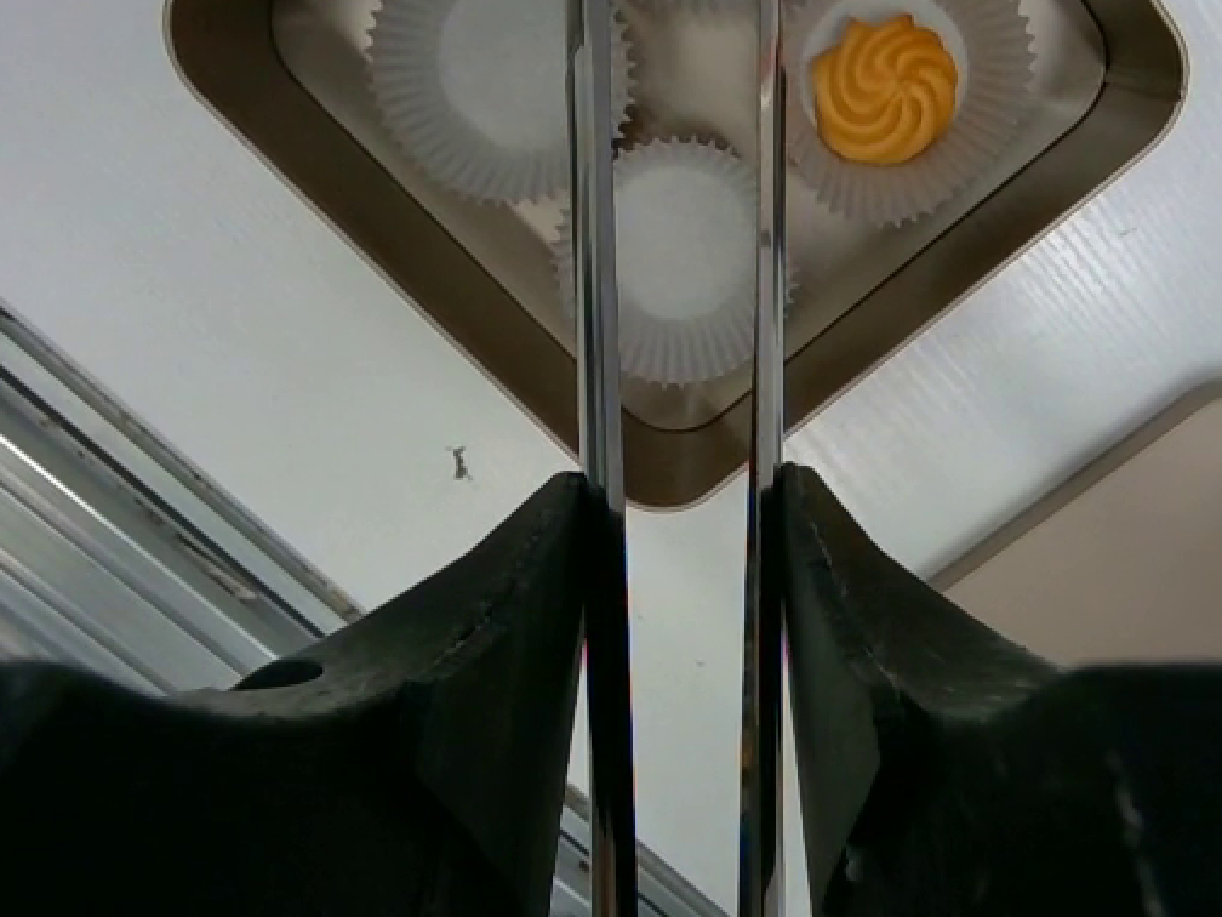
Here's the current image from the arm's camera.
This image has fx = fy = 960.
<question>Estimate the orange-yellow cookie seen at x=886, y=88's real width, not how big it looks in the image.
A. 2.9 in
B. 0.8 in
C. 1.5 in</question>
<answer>C</answer>
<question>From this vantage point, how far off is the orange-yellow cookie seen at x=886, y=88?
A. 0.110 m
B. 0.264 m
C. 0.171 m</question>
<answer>B</answer>
